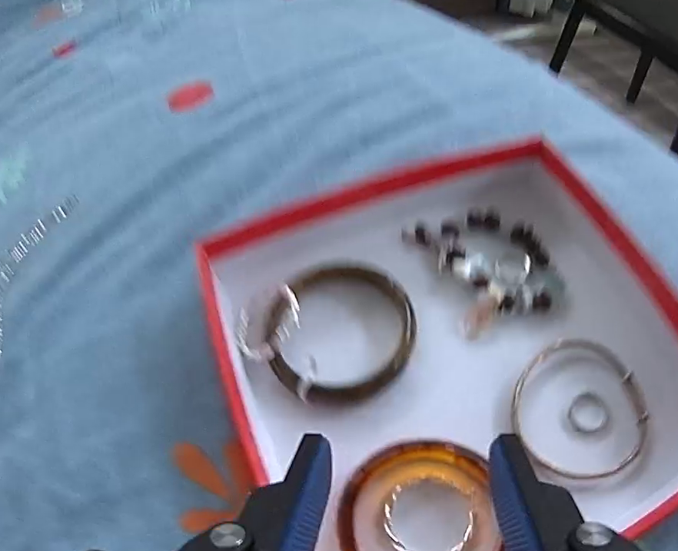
I want to know how far the point at (130, 241) is from the camera. Use millimetres. Digits only.
Answer: 292
Is the distance from the camera to the point at (606, 383) smaller than the distance from the camera to the point at (560, 41)? Yes or no?
Answer: yes
How far does the point at (490, 240) lie from the point of view of this shot, in millimetres? Digits only.
Answer: 257
what's the real distance the point at (59, 83) to the point at (603, 230)
Use millimetres. Digits only.
Answer: 619
Estimate how far from the lens the point at (630, 430) is. Use millimetres. Digits only.
Answer: 185
Compute the depth of the point at (603, 230) in camera coordinates. Use millimetres. Digits only.
Answer: 224
what is distance between the point at (130, 241) and the point at (490, 240)
Use millimetres. Digits only.
Answer: 226
Give me the depth of the point at (59, 83). Use millimetres. Digits only.
Answer: 498
